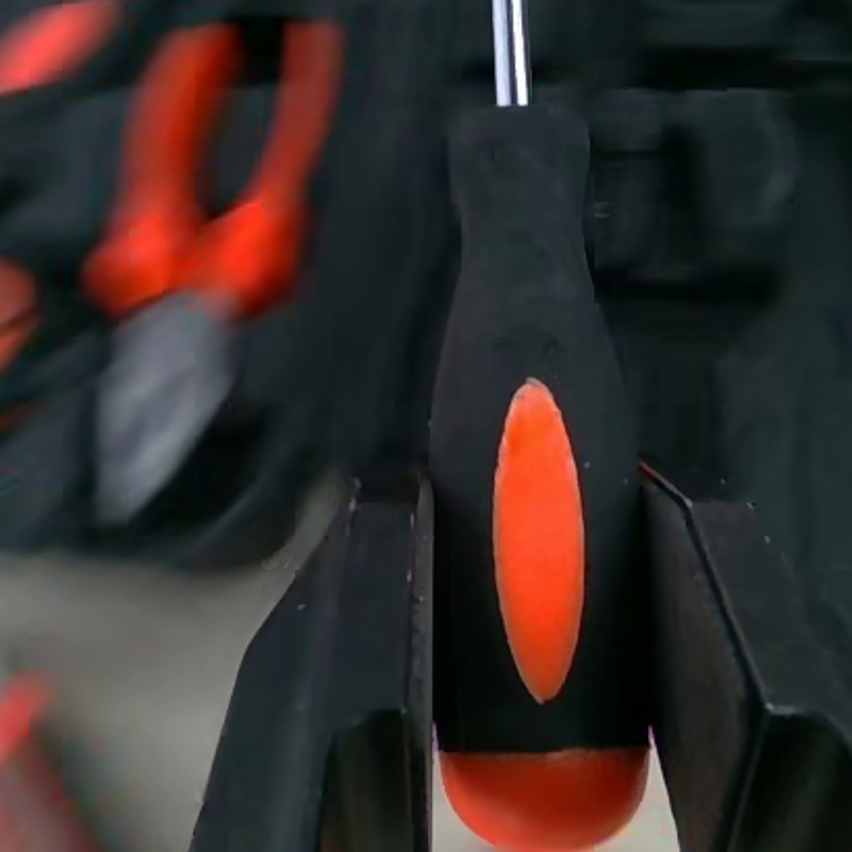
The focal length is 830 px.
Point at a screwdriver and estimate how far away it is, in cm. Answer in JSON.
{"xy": [524, 520], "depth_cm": 7.7}
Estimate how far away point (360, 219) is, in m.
0.19
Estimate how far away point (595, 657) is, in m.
0.08
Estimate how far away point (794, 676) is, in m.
0.06
